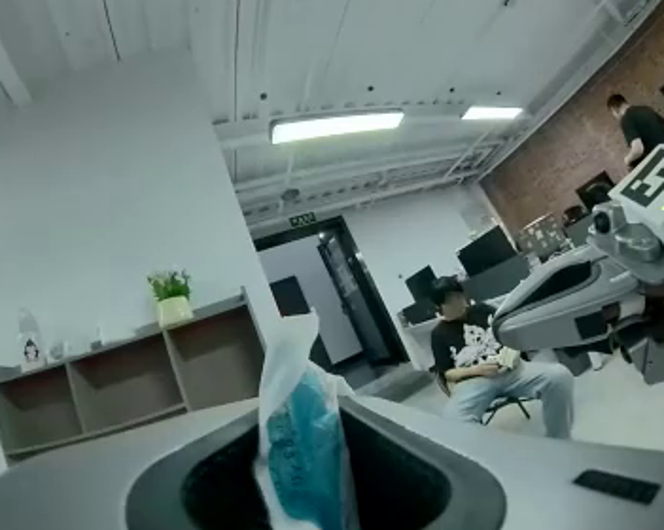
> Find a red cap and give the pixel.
I can't see the red cap here.
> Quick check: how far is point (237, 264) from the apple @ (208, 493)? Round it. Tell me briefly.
I can't answer that: there isn't an apple in the photo.
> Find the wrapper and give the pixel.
(301, 474)
